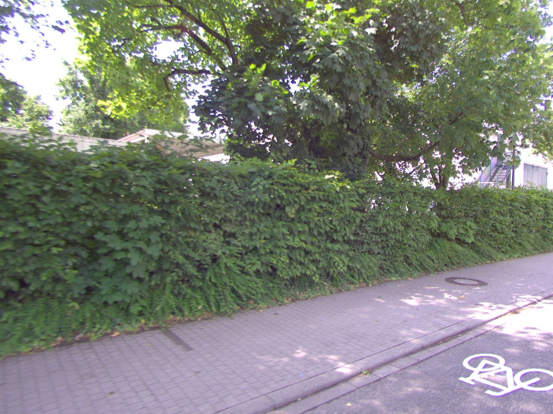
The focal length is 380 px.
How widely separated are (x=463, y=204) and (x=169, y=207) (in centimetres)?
738

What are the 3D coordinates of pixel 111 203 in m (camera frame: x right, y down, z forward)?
(-1.86, -0.04, 4.40)

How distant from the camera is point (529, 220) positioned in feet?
37.1

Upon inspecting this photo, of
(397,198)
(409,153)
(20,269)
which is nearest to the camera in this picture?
(20,269)

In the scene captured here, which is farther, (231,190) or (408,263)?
(408,263)

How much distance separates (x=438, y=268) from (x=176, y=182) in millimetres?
6225

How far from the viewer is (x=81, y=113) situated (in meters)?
30.0

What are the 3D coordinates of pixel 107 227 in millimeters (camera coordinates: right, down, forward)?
(-1855, 223, 4281)

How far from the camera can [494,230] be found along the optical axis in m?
10.0

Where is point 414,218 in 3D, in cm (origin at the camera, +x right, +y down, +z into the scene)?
(279, 22, 756)

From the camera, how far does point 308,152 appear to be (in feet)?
28.4

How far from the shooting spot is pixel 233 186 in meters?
5.27

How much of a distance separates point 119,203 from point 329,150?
517cm

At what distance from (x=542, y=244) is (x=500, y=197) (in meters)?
3.48

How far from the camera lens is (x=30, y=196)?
3.93 m

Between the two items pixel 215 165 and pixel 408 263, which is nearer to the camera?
pixel 215 165

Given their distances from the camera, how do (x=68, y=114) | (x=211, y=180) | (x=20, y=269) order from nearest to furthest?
(x=20, y=269) → (x=211, y=180) → (x=68, y=114)

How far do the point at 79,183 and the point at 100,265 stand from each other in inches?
35.2

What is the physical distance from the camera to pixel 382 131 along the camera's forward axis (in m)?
11.4

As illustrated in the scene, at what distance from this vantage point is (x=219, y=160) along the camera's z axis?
6.07 m

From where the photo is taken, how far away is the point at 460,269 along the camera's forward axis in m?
8.23

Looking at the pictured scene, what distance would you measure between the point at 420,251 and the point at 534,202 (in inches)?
240

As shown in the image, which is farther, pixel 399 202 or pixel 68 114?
pixel 68 114
